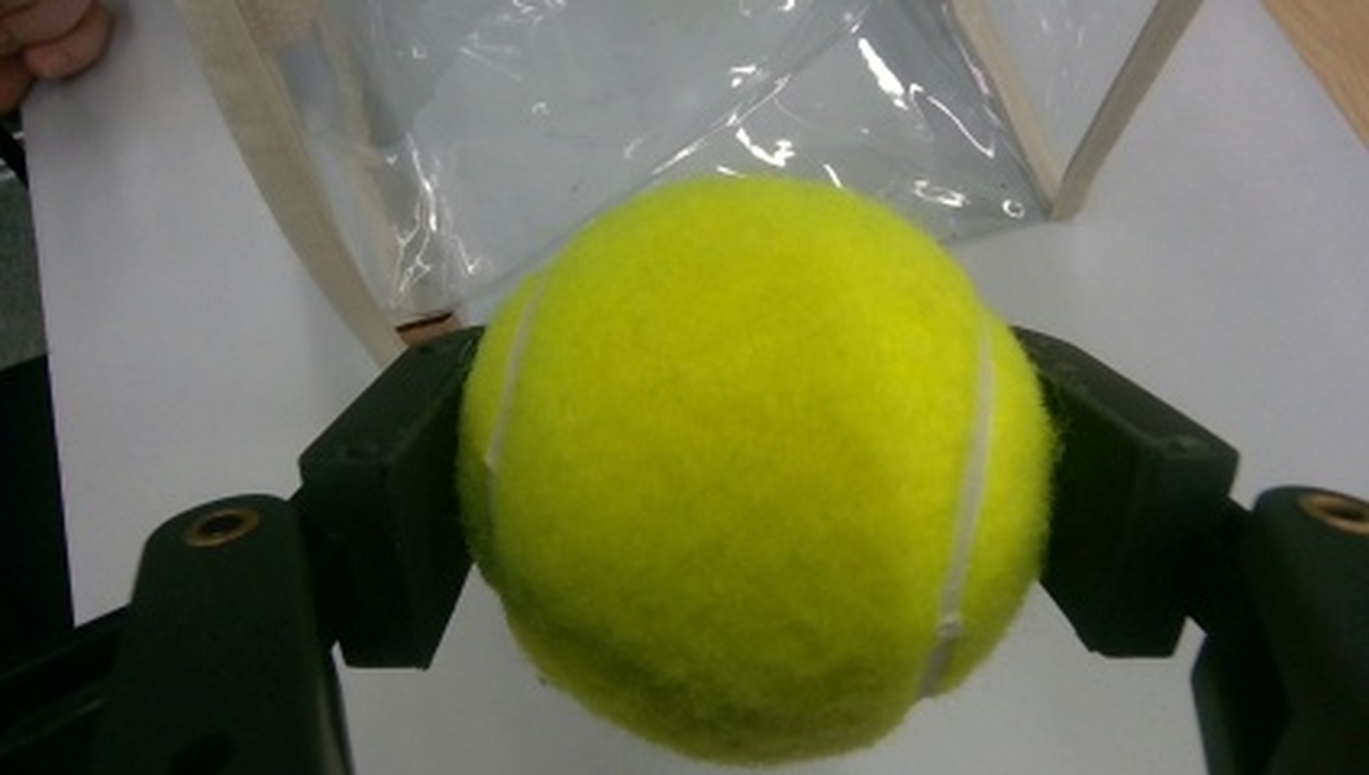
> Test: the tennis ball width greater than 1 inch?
yes
